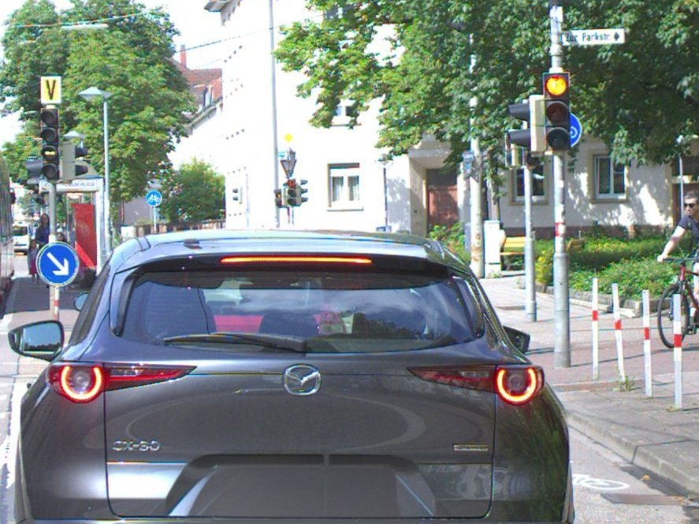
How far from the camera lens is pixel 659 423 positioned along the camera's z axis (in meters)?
20.1

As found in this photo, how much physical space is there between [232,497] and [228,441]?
28cm

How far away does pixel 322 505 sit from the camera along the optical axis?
825cm

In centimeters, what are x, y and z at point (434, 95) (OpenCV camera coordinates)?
(239, -466, 7637)

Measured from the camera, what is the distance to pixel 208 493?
819 cm

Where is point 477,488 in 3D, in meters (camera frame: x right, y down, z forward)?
(0.39, 0.69, 8.25)

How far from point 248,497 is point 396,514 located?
1.49 feet

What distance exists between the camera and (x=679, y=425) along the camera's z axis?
19.9m

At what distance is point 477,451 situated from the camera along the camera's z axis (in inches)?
325

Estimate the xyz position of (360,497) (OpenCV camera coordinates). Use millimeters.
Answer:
(34, 711, 8200)

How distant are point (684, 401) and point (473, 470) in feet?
46.1

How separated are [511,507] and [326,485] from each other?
0.57 meters

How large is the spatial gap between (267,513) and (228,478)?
190 millimetres

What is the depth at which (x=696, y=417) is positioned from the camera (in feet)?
67.4

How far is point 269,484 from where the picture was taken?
26.9 ft

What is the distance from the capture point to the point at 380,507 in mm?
8199

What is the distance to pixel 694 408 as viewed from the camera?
21031 millimetres

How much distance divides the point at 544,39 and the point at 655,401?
25248 millimetres
